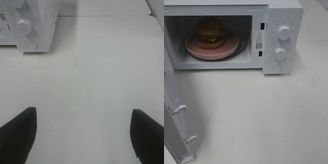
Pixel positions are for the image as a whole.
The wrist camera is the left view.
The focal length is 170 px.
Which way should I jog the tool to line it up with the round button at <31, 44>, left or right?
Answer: Left.
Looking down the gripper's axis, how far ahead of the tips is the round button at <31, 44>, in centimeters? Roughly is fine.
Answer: ~39 centimeters.
